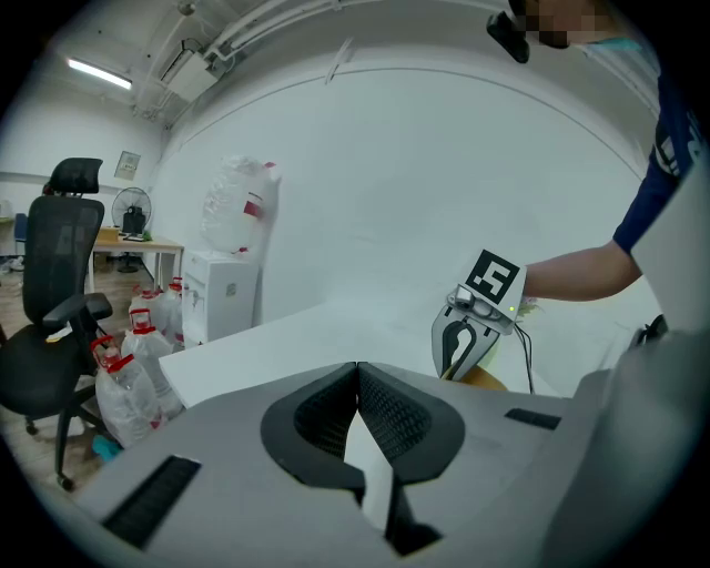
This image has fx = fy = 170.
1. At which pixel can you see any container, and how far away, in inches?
<487, 382>, 7.4 in
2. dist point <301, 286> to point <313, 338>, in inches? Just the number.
16.3
